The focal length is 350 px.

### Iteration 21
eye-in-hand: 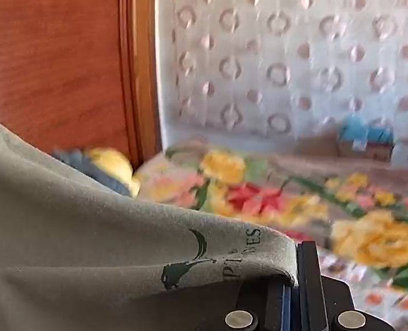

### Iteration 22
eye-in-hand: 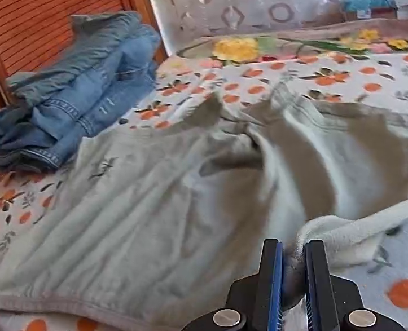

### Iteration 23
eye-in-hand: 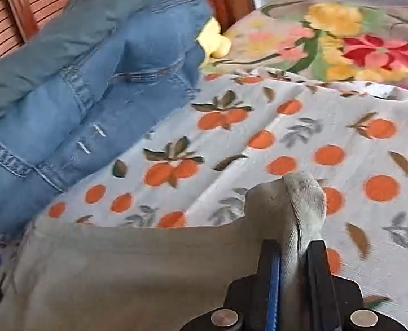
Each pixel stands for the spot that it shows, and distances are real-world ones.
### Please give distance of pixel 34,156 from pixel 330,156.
21.0 centimetres

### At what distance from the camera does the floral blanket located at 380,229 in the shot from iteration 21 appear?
It's 96.3 centimetres away.

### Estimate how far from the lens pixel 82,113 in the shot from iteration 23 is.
Somewhere near 26.2 centimetres.

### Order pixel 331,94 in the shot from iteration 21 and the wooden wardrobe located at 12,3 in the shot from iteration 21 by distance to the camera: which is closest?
The wooden wardrobe located at 12,3 in the shot from iteration 21 is closest.

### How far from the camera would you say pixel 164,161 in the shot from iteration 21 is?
It's 146.5 centimetres away.

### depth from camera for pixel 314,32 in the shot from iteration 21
Roughly 186.6 centimetres.

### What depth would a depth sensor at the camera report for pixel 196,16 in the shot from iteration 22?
Maybe 226.3 centimetres.

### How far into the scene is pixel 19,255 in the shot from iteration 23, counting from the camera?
The depth is 19.4 centimetres.

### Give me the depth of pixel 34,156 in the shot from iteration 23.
Somewhere near 24.4 centimetres.

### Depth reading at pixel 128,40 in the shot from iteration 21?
Roughly 139.4 centimetres.

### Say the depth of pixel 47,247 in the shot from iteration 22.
It's roughly 32.1 centimetres from the lens.

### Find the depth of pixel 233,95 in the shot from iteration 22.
About 46.7 centimetres.

